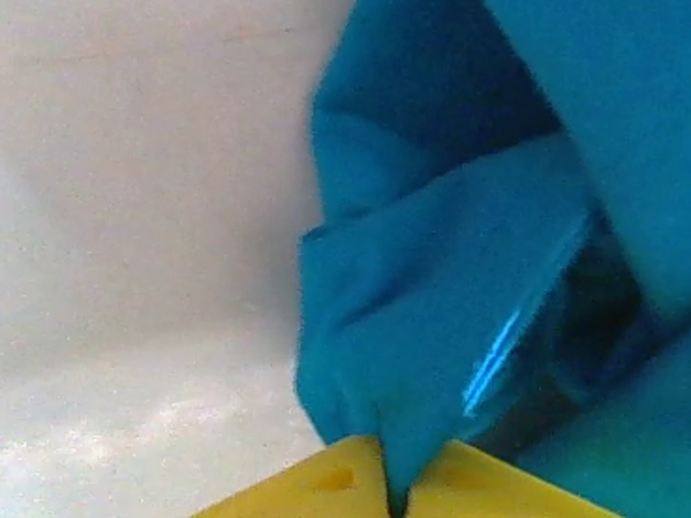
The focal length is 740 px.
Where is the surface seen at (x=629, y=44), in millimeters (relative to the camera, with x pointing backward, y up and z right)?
(-87, 26, 35)

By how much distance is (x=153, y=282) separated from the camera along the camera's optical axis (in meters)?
0.12

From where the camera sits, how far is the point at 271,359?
125 millimetres

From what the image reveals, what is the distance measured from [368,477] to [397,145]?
5.2cm

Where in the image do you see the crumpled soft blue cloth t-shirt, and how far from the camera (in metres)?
(688, 2), 0.084 metres

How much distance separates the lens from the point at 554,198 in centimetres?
9.8

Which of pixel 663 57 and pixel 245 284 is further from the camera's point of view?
pixel 245 284

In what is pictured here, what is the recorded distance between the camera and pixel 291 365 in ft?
0.41

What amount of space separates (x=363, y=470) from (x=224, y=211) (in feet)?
0.16

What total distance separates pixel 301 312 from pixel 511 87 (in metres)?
0.05

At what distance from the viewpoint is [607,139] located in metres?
0.09

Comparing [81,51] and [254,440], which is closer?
[81,51]

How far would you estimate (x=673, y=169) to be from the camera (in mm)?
93

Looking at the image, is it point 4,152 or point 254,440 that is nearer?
point 4,152

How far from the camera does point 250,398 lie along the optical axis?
0.13 meters

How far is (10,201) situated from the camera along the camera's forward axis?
106 millimetres

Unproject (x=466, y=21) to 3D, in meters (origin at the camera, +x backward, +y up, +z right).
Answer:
(-0.105, 0.035, 0.018)

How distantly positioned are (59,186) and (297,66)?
39 mm
